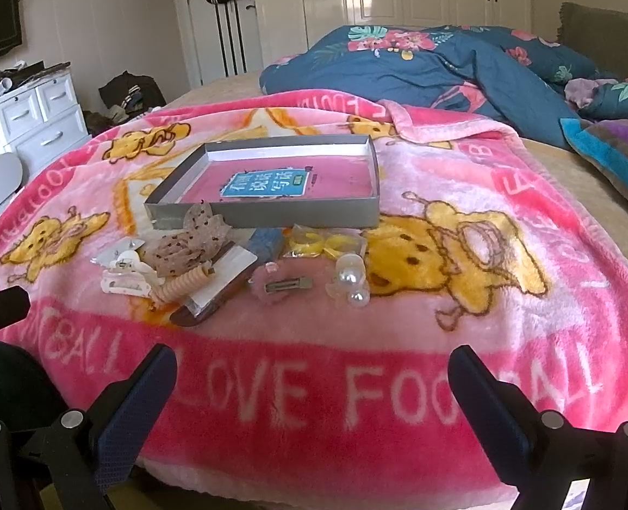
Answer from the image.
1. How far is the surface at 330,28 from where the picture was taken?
Roughly 2287 millimeters.
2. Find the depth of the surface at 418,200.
Roughly 420 millimeters.
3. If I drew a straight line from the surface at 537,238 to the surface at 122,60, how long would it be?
Roughly 2916 millimeters.
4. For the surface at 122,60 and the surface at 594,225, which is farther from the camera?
The surface at 122,60.
